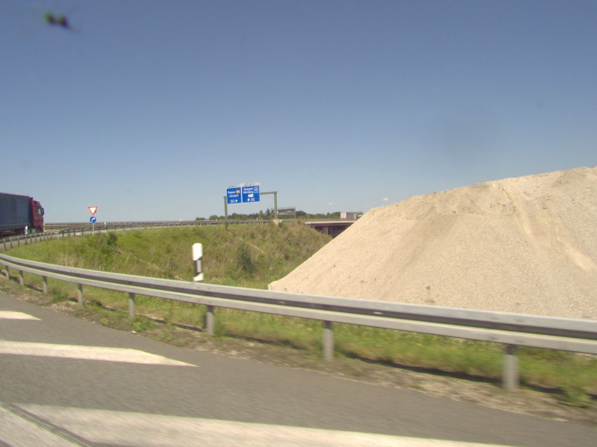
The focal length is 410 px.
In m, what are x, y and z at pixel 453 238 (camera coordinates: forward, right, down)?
(28.08, 10.40, 0.98)

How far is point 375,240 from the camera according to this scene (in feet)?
109

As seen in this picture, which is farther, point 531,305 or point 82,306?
point 531,305

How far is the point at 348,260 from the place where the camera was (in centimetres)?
3296

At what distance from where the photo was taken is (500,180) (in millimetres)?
32006

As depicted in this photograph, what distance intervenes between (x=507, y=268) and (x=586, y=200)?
8.81m

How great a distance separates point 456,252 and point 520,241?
386cm

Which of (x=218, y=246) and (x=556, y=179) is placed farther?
(x=218, y=246)

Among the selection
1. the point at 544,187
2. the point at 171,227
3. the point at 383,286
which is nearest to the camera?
the point at 383,286

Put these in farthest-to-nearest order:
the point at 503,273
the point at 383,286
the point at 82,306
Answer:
the point at 383,286 → the point at 503,273 → the point at 82,306

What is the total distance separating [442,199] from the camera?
1306 inches

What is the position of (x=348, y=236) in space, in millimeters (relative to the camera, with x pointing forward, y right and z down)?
(38271, 4632, 1206)

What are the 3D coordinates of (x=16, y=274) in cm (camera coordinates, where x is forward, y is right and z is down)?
(1297, -919, 162)

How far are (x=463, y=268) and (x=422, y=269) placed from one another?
2.47 metres

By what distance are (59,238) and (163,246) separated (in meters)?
16.9

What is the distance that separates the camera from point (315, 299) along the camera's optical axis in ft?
101

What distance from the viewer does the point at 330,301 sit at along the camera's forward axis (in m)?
29.4

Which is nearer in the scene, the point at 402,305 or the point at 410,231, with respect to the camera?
the point at 402,305

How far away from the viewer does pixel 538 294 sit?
2281 centimetres

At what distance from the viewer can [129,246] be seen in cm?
4570

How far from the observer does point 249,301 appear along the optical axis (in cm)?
3352

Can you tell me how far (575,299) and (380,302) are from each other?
10.1 metres

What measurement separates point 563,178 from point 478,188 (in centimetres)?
563
